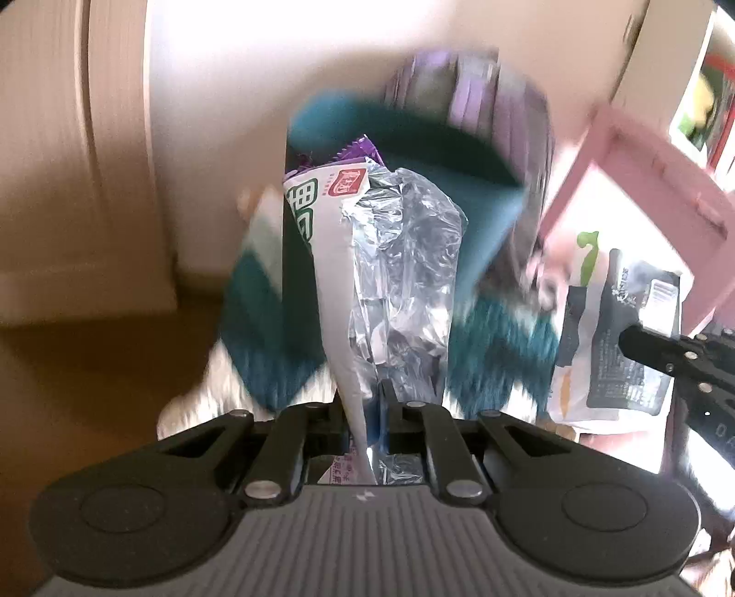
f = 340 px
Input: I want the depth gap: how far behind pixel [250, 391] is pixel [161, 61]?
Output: 62 mm
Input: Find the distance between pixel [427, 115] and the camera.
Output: 380 mm
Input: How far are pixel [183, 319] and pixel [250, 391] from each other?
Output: 595 mm
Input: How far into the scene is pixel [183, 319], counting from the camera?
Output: 856 mm
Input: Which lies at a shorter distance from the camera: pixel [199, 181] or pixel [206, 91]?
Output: pixel [206, 91]
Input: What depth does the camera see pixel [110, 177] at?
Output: 510 mm
